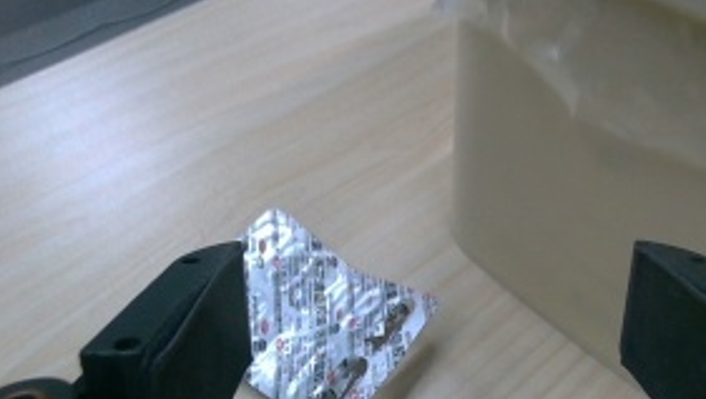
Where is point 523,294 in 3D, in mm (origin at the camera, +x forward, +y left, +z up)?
(199, -65, -36)

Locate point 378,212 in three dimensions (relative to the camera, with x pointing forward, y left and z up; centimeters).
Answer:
(23.6, -1.1, -0.6)

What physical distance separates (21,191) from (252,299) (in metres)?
0.133

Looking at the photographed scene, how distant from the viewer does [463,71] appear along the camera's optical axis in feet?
0.525

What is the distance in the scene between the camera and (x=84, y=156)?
270 mm

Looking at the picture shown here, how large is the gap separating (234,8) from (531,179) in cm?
24.6

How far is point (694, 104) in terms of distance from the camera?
0.322 ft

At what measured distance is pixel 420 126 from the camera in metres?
0.267

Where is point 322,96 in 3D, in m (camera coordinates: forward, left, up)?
(0.285, 0.015, 0.052)

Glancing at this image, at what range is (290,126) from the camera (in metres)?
0.273

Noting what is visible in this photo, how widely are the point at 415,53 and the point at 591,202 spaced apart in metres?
0.184

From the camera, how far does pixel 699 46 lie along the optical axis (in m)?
0.092

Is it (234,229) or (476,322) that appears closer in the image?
(476,322)

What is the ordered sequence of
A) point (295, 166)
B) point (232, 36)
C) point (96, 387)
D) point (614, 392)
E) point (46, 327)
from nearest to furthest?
point (96, 387)
point (614, 392)
point (46, 327)
point (295, 166)
point (232, 36)

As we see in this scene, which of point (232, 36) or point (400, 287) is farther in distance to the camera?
point (232, 36)

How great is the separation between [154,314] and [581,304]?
0.144 m

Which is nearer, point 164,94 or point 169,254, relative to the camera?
point 169,254

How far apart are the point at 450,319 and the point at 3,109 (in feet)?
0.824

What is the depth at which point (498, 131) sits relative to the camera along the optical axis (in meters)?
0.156

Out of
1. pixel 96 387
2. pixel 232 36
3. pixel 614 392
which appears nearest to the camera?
pixel 96 387

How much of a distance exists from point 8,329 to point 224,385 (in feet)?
0.548

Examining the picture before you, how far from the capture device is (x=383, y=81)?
29.0cm

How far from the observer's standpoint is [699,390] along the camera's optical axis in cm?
7.4
